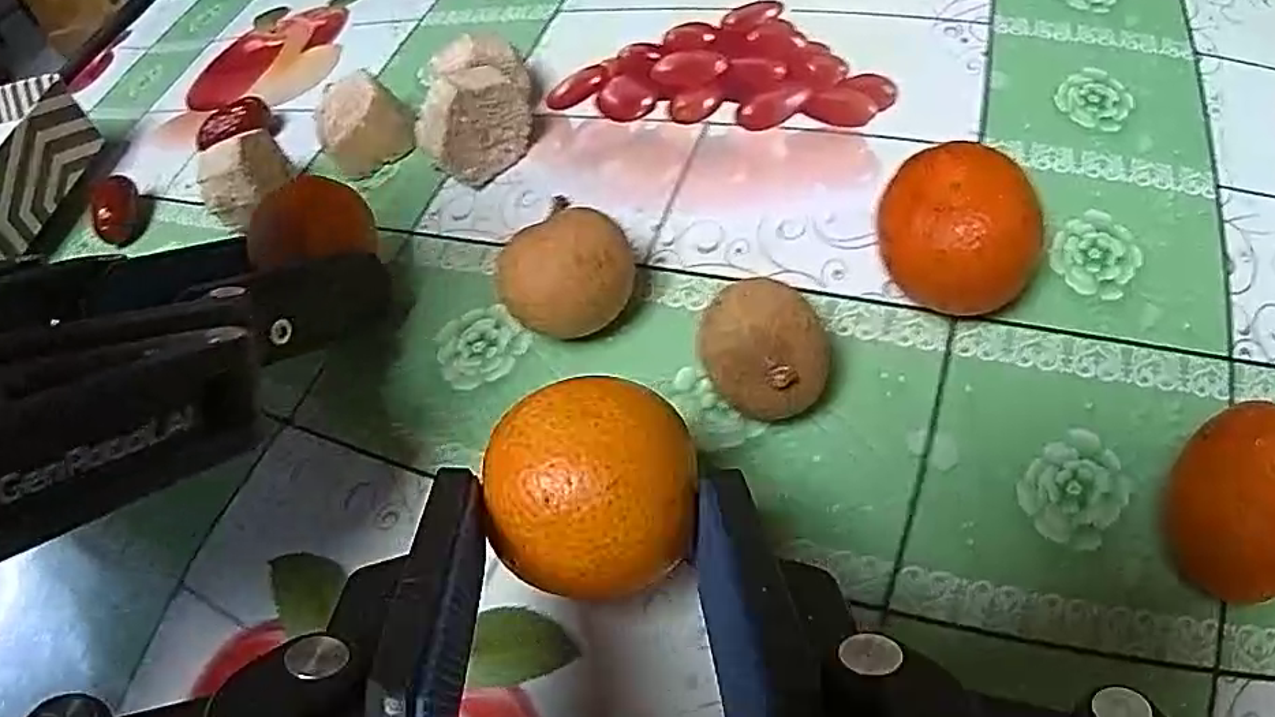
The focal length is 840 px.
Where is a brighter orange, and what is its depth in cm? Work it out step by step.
Position in the image: (589, 485)
Edge pixels: (589, 377), (589, 601)
Size in pixels = 601 − 377 = 224 px
Real size ≈ 3.2 cm
Depth = focal length × real size ÷ size in pixels = 840 × 3.2 ÷ 224 = 12.0 cm
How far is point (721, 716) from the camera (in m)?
0.119
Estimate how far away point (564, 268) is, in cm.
16.1
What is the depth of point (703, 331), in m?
0.148
